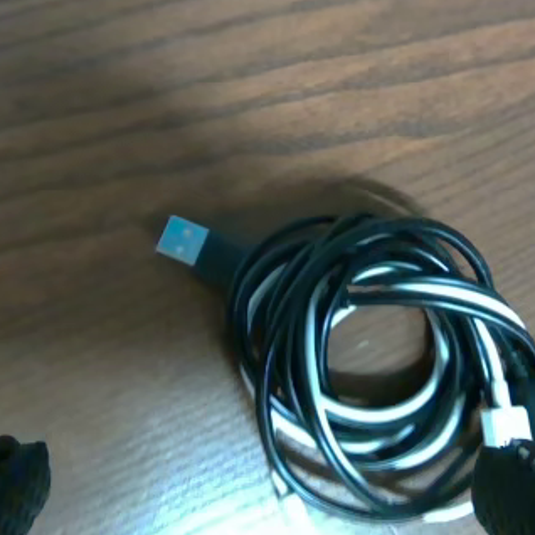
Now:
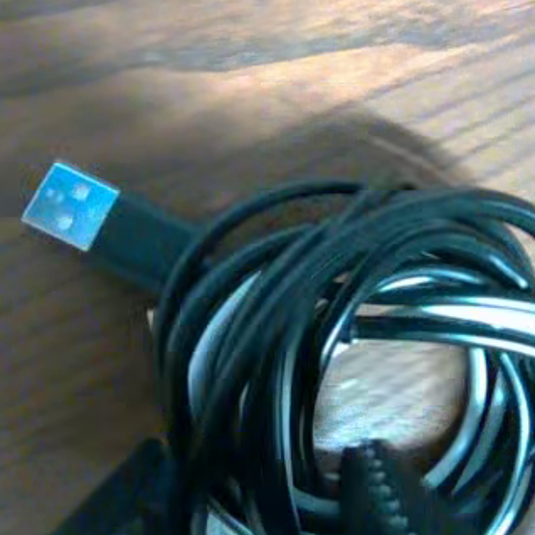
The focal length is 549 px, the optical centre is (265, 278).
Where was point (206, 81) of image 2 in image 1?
[280, 160]
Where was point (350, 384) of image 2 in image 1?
[366, 346]
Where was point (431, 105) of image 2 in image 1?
[416, 173]
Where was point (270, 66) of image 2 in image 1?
[316, 151]
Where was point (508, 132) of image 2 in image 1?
[467, 189]
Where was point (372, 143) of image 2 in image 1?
[379, 197]
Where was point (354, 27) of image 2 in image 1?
[368, 127]
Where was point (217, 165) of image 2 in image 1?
[285, 210]
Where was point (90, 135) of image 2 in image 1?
[213, 192]
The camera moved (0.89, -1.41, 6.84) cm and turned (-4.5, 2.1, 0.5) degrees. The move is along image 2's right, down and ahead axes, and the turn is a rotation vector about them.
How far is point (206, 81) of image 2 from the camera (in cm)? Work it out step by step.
In image 1: (280, 160)
Lens distortion: small
Without the rotation = (280, 160) rotated by (4.5, -2.1, -0.5) degrees = (259, 114)
Disparity in x = 259 − 206 = 53 px
Pixels from centre = 259 − 265 = -6 px
Depth = (focal length × move right − pixels from centre × move ahead) ÷ disparity = (549 × 0.89 − (-6) × 6.84) ÷ 53 = (488.61 − (-41.04)) ÷ 53 = 529.65 ÷ 53 = 10.0 cm
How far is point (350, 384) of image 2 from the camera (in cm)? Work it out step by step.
In image 1: (366, 346)
Lens distortion: small
Without the rotation = (366, 346) rotated by (4.5, -2.1, -0.5) degrees = (345, 301)
Disparity in y = 301 − 384 = -83 px
Pixels from centre = 301 − 278 = 23 px
Depth = (focal length × move down − pixels from centre × move ahead) ÷ disparity = (549 × (-1.41) − 23 × 6.84) ÷ (-83) = (-774.09 − 157.32) ÷ (-83) = -931.41 ÷ (-83) = 11.2 cm
